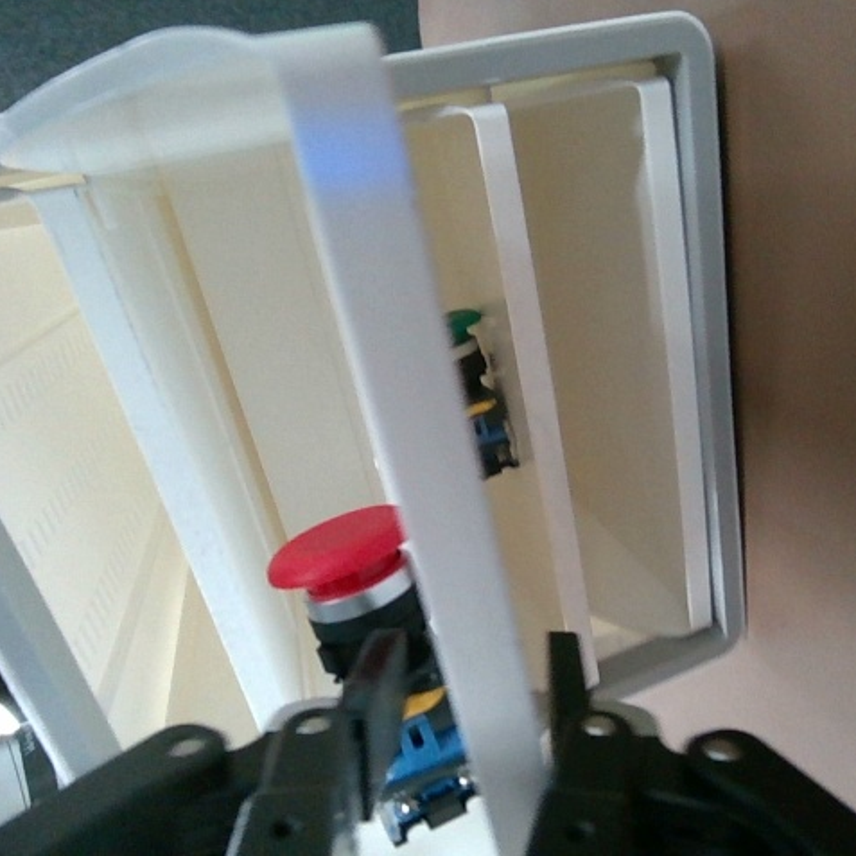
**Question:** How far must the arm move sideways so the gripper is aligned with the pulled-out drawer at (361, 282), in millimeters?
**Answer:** left by 11 mm

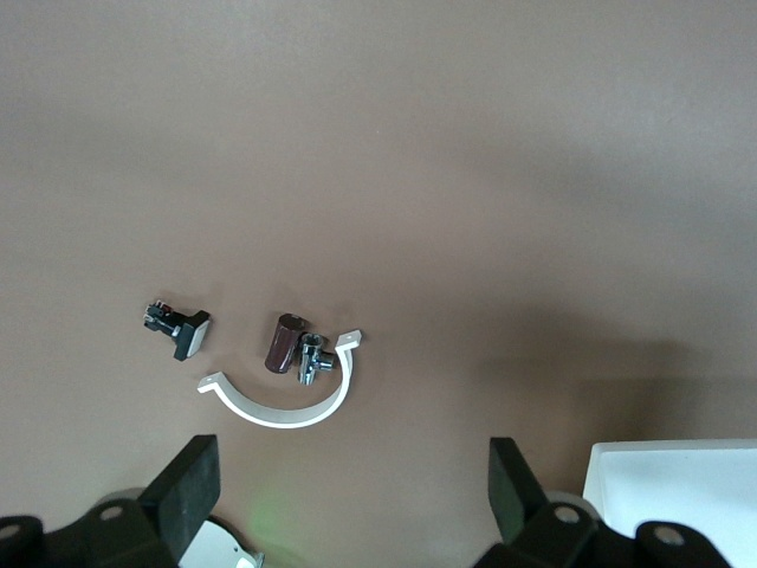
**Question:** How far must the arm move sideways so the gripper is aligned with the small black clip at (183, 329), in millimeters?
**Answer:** left by 198 mm

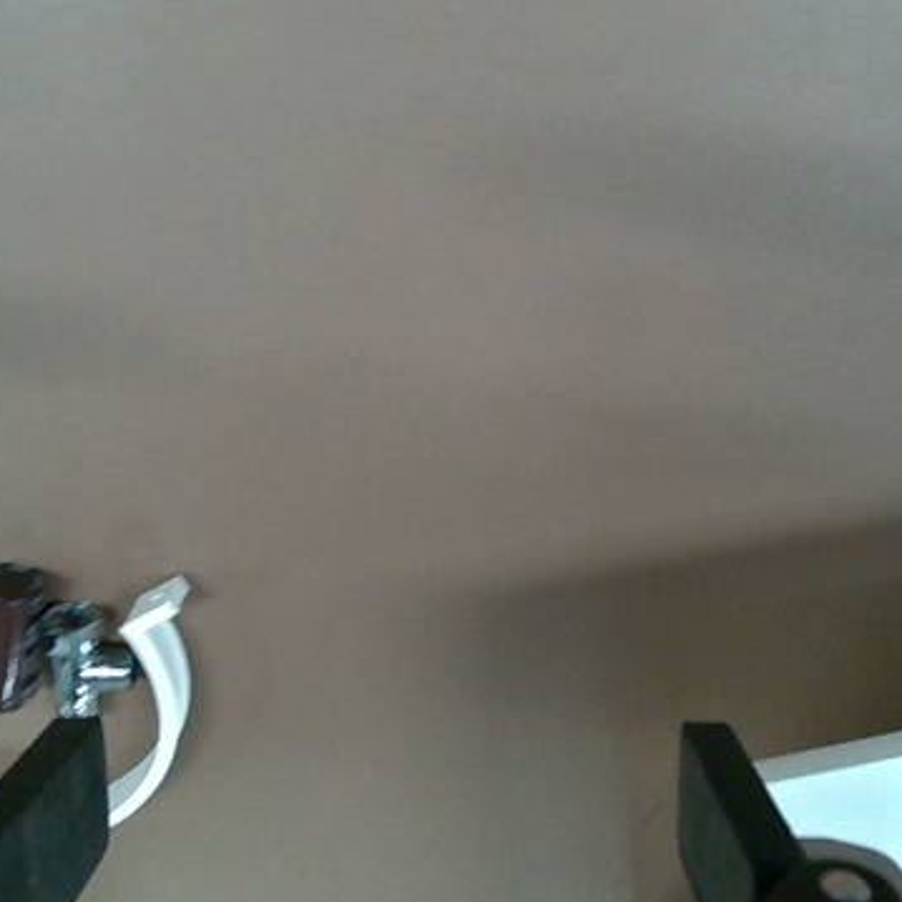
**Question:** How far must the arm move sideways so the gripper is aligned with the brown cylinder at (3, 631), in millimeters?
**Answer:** left by 183 mm

